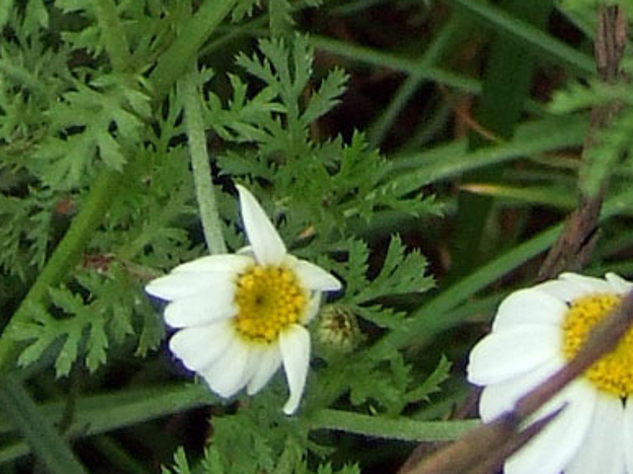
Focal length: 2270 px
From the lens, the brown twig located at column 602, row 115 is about 285 millimetres away.
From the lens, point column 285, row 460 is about 272 millimetres away.
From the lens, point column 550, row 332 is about 268 millimetres away.
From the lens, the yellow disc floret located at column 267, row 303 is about 267 millimetres away.
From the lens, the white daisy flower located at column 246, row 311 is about 266 millimetres away.
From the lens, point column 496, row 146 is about 354 millimetres away.
